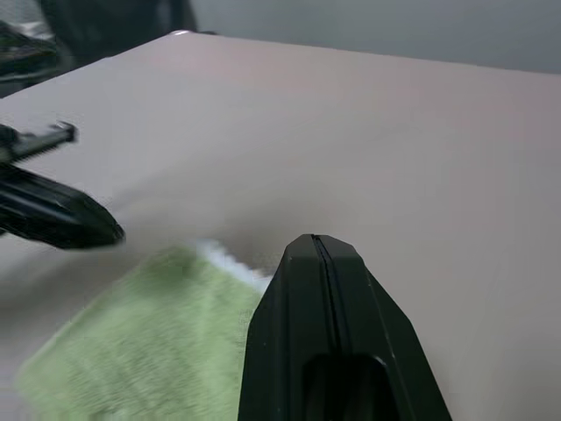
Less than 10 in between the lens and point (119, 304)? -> yep
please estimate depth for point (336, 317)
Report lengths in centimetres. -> 6.2 cm
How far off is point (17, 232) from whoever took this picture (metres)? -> 0.176 m
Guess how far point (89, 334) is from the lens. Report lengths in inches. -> 7.9 in
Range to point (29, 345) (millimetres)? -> 208 mm
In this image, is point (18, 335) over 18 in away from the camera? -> nope
